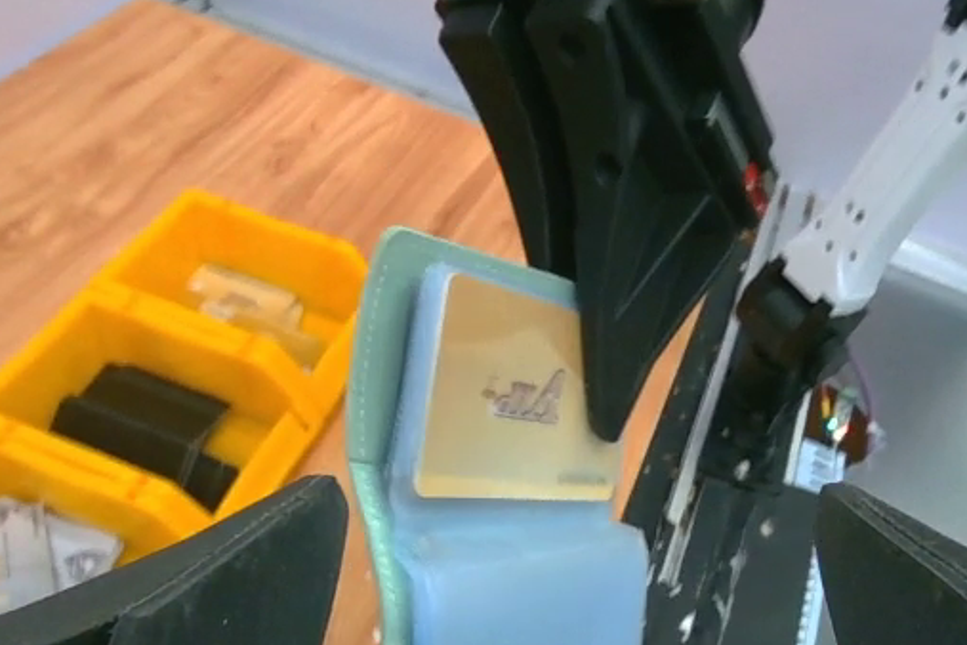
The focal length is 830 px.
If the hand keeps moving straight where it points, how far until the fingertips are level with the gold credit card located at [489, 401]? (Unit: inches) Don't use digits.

Two inches

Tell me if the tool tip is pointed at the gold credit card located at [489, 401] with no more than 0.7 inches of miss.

Nope

